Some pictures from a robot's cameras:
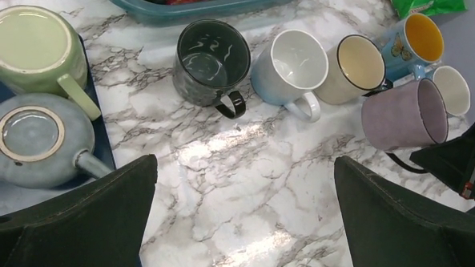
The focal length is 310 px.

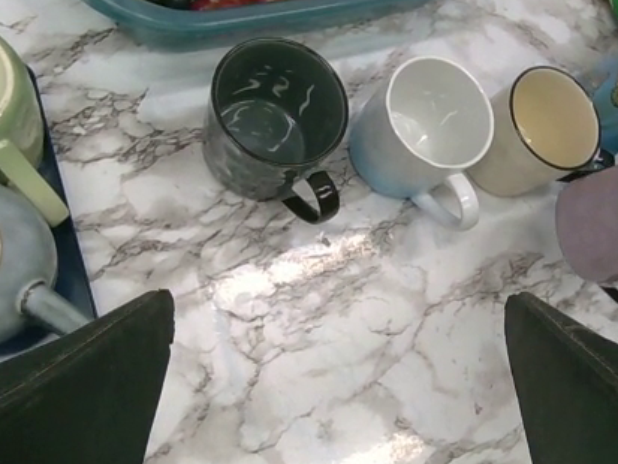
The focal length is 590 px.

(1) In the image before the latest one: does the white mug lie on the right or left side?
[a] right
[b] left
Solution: a
